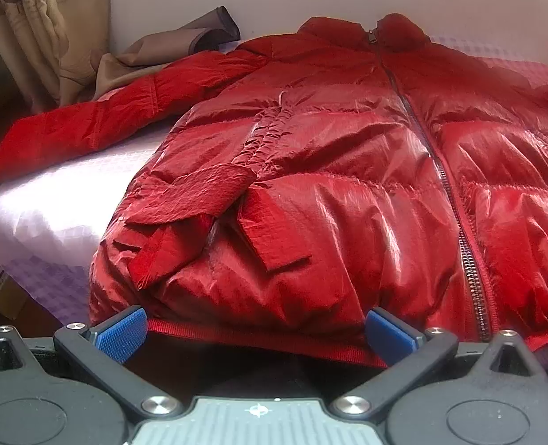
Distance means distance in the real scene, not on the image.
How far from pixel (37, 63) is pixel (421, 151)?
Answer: 34.1 inches
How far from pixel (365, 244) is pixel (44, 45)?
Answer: 32.8 inches
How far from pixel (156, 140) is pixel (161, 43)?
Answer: 15.4 inches
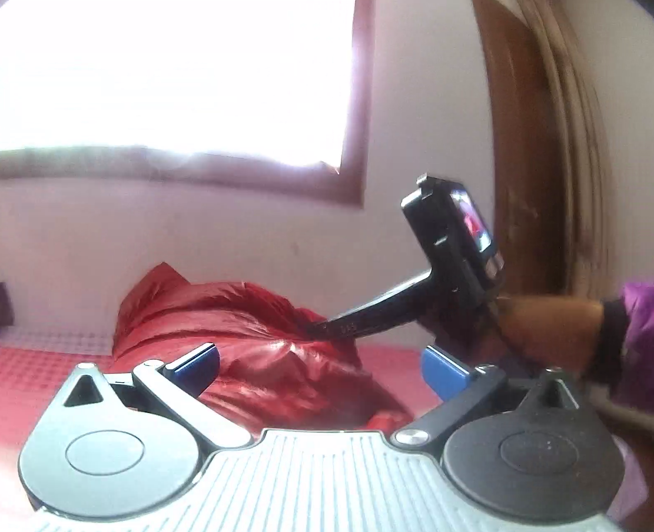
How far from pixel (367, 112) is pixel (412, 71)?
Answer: 9.5 inches
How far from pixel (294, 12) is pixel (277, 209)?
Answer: 22.5 inches
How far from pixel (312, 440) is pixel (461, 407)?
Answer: 1.5 inches
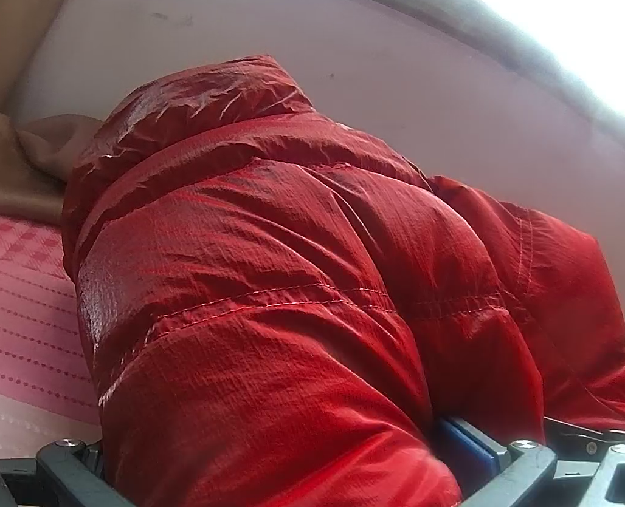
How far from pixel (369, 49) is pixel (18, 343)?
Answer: 20.2 inches
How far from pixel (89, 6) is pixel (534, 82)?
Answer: 24.6 inches
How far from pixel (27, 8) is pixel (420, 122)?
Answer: 22.2 inches
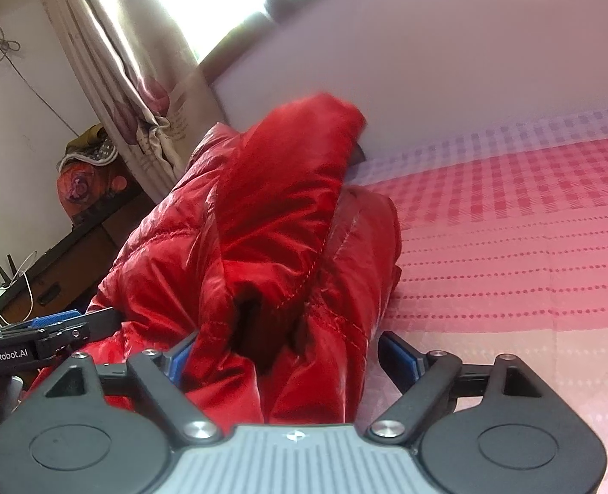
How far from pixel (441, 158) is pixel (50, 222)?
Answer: 58.4 inches
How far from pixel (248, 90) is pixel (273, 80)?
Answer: 3.5 inches
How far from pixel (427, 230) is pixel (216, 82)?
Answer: 26.5 inches
